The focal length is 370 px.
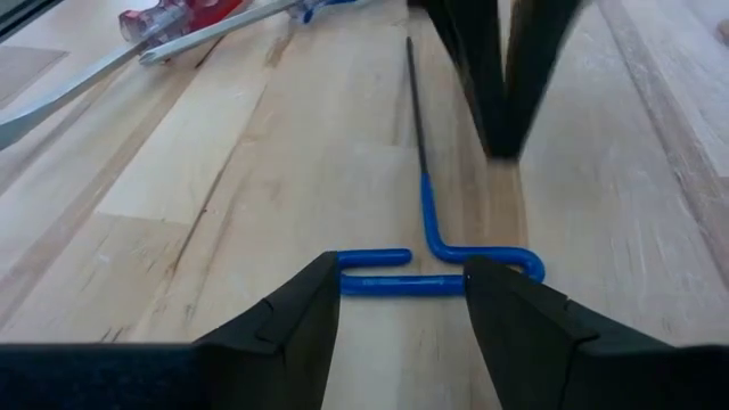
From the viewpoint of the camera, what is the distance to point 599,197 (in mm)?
157

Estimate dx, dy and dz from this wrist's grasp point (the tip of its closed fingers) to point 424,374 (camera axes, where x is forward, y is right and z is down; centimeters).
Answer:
(0.6, 0.7, 3.4)

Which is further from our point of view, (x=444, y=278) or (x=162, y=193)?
(x=162, y=193)

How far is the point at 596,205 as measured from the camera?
0.508ft

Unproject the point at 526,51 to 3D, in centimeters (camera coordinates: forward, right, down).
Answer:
(11.9, 5.1, -5.0)

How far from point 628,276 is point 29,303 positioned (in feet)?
0.707

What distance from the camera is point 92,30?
245 millimetres

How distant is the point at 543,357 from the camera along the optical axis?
6.6 cm

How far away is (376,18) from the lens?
25.3cm

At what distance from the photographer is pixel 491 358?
87mm

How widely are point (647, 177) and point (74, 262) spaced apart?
0.791 feet

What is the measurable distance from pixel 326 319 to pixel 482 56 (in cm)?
9.6

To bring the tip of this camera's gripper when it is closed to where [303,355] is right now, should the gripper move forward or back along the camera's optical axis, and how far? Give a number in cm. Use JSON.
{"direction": "back", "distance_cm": 4.2}

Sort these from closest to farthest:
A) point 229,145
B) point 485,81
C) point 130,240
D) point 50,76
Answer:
point 485,81 → point 130,240 → point 229,145 → point 50,76

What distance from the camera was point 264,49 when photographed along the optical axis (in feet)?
0.753

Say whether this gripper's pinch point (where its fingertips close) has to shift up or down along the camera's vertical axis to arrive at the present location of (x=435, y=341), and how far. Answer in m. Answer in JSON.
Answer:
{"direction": "down", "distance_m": 0.025}

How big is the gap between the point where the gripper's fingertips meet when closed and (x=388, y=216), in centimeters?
4.5

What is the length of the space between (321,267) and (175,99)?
160 mm

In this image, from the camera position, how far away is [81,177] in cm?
16.5

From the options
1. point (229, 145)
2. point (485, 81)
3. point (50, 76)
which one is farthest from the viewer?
point (50, 76)

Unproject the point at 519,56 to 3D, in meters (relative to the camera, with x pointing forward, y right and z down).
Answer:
(0.119, 0.049, -0.049)

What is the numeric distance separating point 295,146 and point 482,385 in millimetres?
127

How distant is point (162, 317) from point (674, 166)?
0.223 m

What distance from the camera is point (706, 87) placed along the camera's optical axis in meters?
0.205

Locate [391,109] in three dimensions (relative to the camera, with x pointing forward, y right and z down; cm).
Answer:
(19.3, 1.2, -5.1)

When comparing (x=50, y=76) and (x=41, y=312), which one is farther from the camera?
(x=50, y=76)

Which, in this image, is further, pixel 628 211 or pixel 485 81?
pixel 628 211
